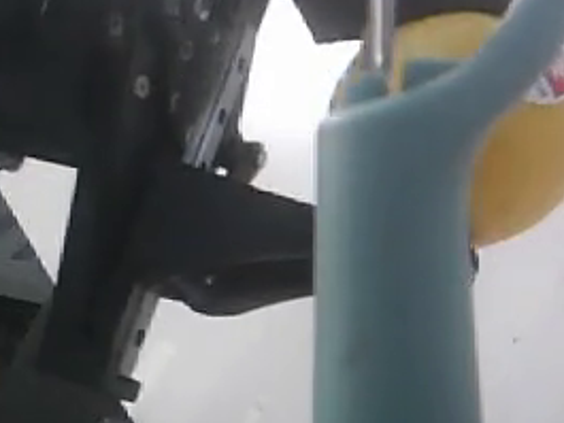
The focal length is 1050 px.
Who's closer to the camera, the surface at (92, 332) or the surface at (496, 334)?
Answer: The surface at (92, 332).
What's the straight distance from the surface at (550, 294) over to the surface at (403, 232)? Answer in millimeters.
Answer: Approx. 346 mm.
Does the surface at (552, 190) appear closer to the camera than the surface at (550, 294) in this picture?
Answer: Yes.
